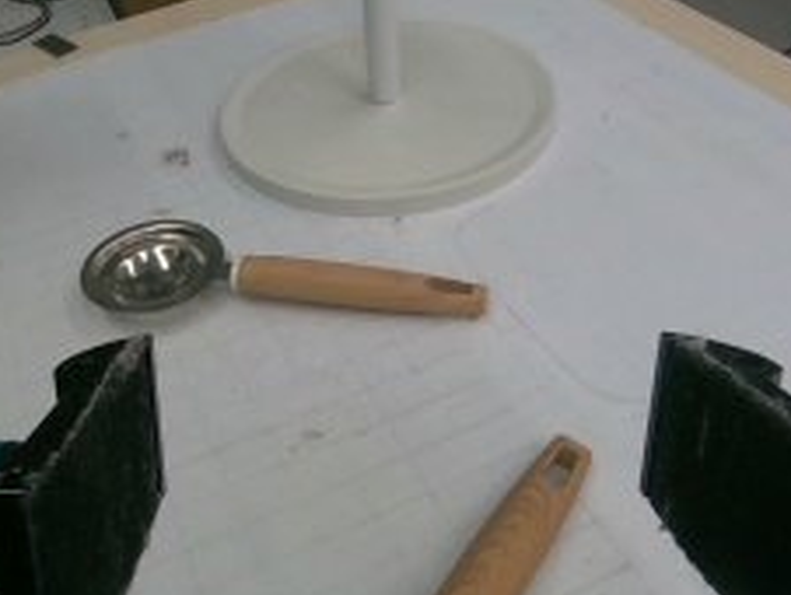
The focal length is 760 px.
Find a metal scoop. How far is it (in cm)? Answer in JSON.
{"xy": [162, 260], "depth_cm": 39.6}
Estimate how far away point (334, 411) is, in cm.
32.8
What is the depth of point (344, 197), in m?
0.413
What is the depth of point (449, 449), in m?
0.309
